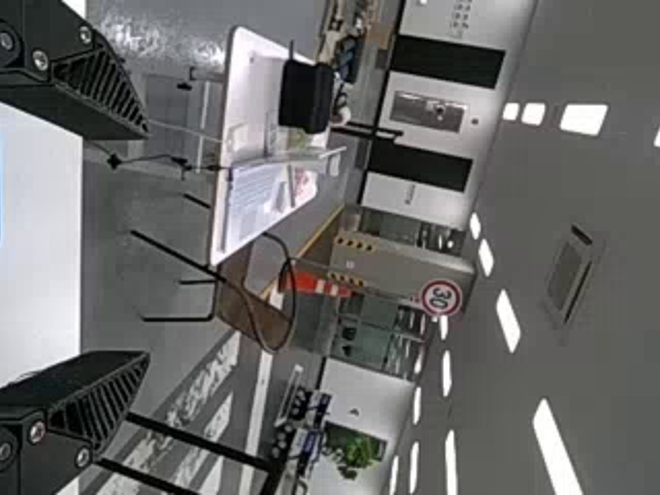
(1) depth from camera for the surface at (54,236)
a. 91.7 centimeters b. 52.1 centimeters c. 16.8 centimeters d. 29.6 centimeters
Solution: b
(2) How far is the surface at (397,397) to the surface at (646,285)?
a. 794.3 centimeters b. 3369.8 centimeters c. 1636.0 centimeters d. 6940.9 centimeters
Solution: a
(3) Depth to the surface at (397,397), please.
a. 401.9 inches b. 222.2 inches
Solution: a
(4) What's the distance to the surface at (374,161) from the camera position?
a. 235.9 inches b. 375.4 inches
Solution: b
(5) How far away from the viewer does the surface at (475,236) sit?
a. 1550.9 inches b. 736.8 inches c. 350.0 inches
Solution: c
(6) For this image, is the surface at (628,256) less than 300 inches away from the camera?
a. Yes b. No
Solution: a
